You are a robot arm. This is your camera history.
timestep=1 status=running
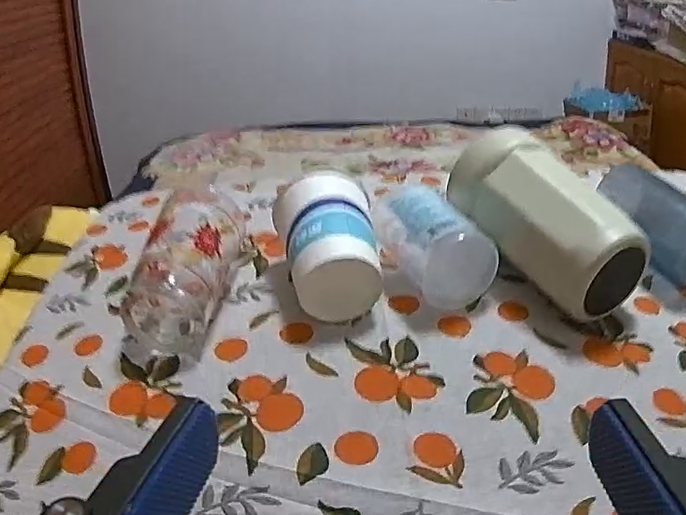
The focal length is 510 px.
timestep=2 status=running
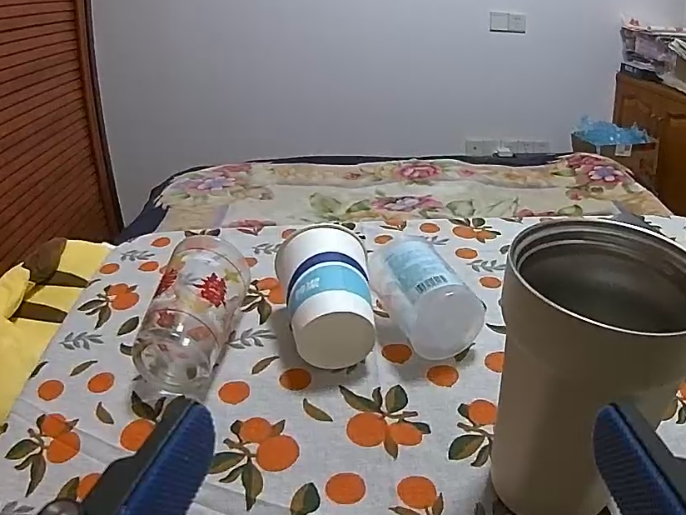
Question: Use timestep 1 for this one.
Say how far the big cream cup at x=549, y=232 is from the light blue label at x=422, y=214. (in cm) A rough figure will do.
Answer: Roughly 8 cm.

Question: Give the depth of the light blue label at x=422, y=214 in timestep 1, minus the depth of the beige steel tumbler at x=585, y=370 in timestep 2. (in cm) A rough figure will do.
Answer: 16 cm.

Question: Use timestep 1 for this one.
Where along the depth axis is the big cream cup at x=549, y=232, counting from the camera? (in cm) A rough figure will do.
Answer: Roughly 30 cm.

